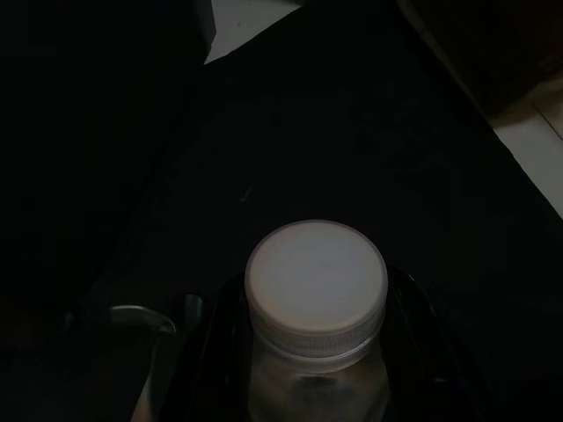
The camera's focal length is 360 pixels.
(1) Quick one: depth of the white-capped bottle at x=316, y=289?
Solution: 81 mm
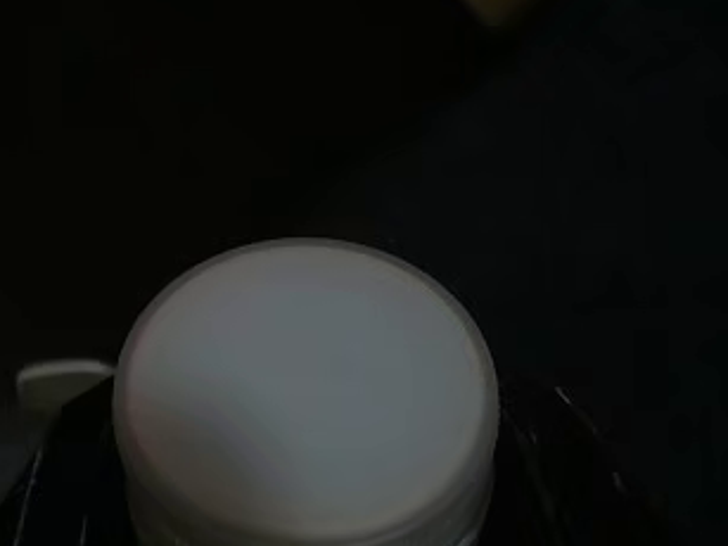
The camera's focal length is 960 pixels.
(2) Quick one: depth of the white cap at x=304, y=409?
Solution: 80 mm
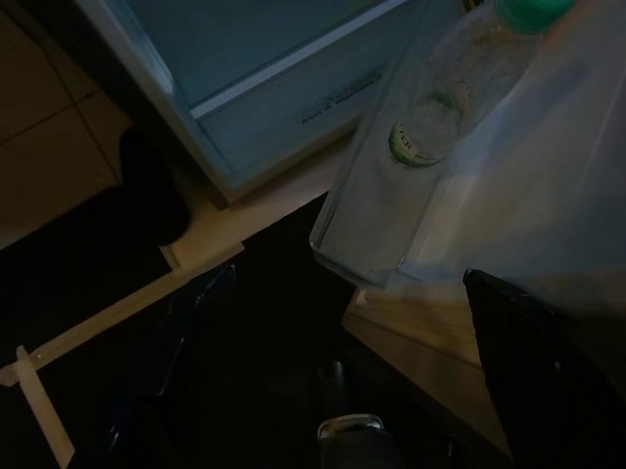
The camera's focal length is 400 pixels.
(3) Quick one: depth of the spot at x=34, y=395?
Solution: 599 mm
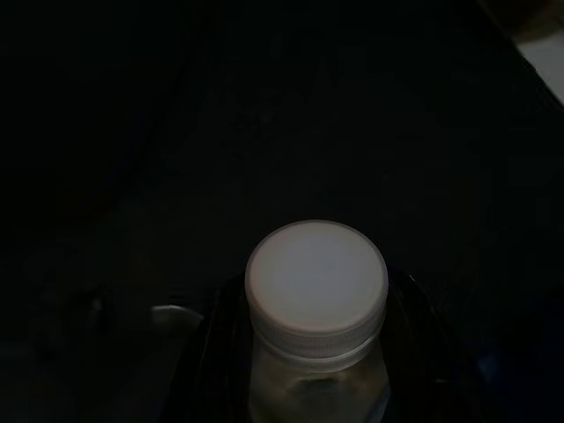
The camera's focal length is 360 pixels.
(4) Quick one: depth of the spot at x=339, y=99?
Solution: 638 mm
